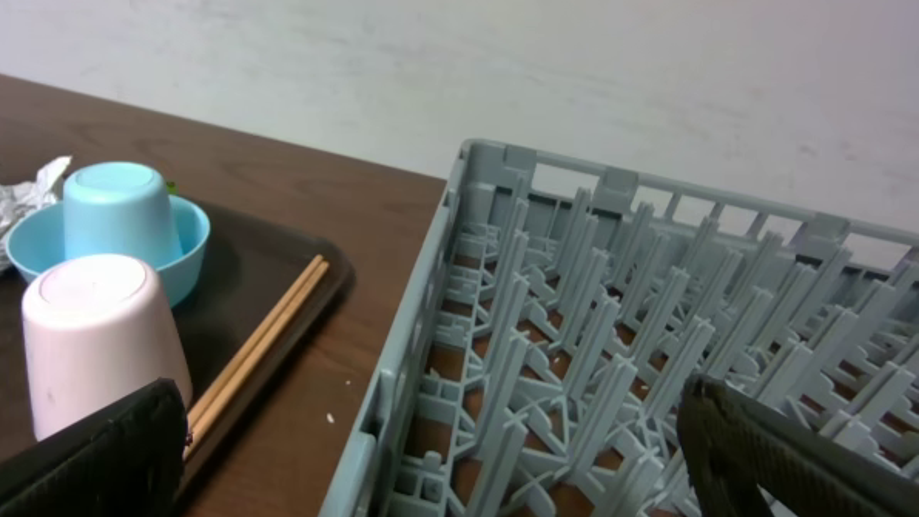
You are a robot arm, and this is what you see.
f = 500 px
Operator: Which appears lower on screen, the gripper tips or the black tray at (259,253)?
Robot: In the photo, the gripper tips appear lower than the black tray at (259,253).
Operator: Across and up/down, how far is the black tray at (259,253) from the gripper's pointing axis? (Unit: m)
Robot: The sideways and vertical offset from the gripper's axis to the black tray at (259,253) is 0.136 meters to the left and 0.114 meters down.
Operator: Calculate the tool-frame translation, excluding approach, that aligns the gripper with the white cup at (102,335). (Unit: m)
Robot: In the gripper frame, pointing the fingers straight at the white cup at (102,335) calls for a shift of 0.138 meters to the left and 0.056 meters down.
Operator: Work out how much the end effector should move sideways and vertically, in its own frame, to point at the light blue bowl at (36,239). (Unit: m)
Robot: Shift 0.248 meters to the left and 0.061 meters down.
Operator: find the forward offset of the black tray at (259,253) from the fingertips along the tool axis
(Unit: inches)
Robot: 11.9 inches forward.
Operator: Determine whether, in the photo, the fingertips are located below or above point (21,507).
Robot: The fingertips appear above point (21,507) in the photo.
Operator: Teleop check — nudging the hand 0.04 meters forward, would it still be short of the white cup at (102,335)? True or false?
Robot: True
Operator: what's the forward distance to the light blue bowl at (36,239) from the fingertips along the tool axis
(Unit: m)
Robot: Around 0.214 meters forward.
